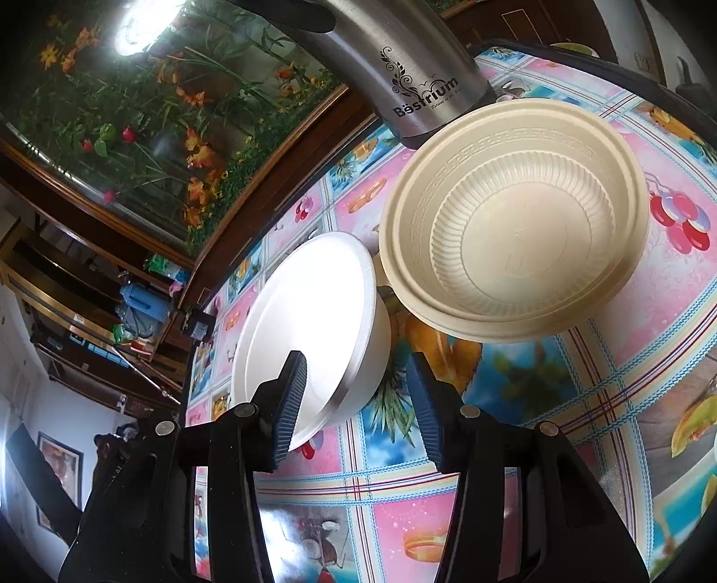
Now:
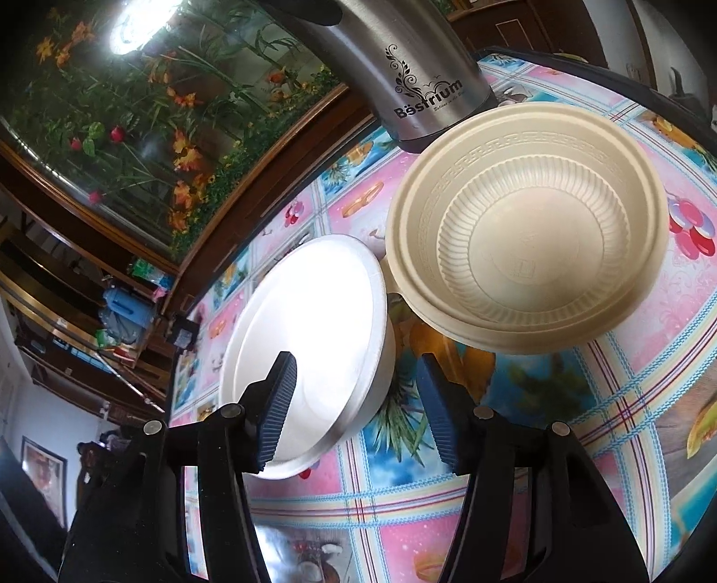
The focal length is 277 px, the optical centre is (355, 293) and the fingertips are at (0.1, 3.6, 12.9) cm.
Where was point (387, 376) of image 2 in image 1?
[381, 365]
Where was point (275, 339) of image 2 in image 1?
[283, 333]
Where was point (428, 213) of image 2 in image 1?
[421, 210]
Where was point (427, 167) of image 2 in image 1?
[421, 165]
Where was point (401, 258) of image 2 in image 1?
[393, 255]
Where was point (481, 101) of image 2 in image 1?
[478, 96]
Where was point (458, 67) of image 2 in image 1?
[454, 64]
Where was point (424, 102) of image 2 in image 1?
[421, 100]
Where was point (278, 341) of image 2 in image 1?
[285, 334]
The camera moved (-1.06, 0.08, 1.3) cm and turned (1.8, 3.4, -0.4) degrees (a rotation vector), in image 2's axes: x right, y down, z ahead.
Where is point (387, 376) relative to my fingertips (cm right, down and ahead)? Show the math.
Same point in image 1: (381, 365)
Lens distortion: small
Without the rotation = (381, 365) rotated by (-1.8, -3.4, 0.4) degrees = (364, 374)
Shift in x = 364 - 387 = -23 px
Pixels from centre = 364 - 355 = 9 px
Depth = (focal length * move right - pixels from centre * move ahead) / shift = (277 * (-1.06) - 9 * 1.3) / (-23) = (-293.62 - 11.7) / (-23) = -305.32 / (-23) = 13.3 cm
Right of the camera ~ 1.6 cm
Down from the camera ~ 4.2 cm
From the fingertips = (right, down, depth) - fingertips = (1.6, 4.2, 13.3) - (0.1, 3.6, 12.9) = (1.5, 0.6, 0.4) cm
Is that point where the fingertips would close? yes
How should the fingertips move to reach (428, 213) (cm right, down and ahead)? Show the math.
Same point in image 1: (421, 210)
Lens distortion: small
Without the rotation = (421, 210) rotated by (-1.8, -3.4, 0.4) degrees = (404, 221)
Shift in x = 404 - 428 = -24 px
Pixels from centre = 404 - 355 = 49 px
Depth = (focal length * move right - pixels from centre * move ahead) / shift = (277 * (-1.06) - 49 * 1.3) / (-24) = (-293.62 - 63.7) / (-24) = -357.32 / (-24) = 14.9 cm
Right of the camera ~ 4.1 cm
Down from the camera ~ -4.5 cm
From the fingertips = (right, down, depth) - fingertips = (4.1, -4.5, 14.9) - (0.1, 3.6, 12.9) = (4.0, -8.1, 2.0) cm
Is that point where the fingertips would close? no
